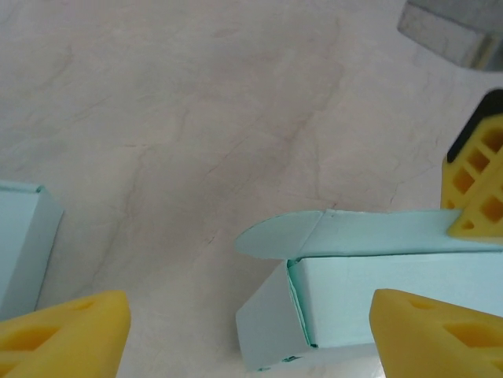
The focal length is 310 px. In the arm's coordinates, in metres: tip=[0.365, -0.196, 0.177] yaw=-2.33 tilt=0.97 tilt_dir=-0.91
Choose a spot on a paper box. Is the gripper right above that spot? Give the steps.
Paper box: at (306, 318)
Spot straight below the gripper: (202, 338)
Offset right in the image: about 0.035 m
Offset up in the image: about 0.001 m
Image right, in the arm's axes = (cos(yaw), sin(yaw)) = (cos(-2.33), sin(-2.33)) = (-0.688, -0.725)
Image up, in the arm's axes = (-sin(yaw), cos(yaw)) = (0.725, -0.688)
Move = offset right * image right + offset up * image up = 0.035 * (-0.688, -0.725) + 0.001 * (0.725, -0.688) = (-0.023, -0.026) m
New position = tip + move = (0.365, -0.196) + (-0.023, -0.026) = (0.342, -0.222) m
Distance to move = sqrt((-0.023)^2 + (-0.026)^2) = 0.035 m
Lined up (within 0.02 m)? 0.035 >= 0.02, so no
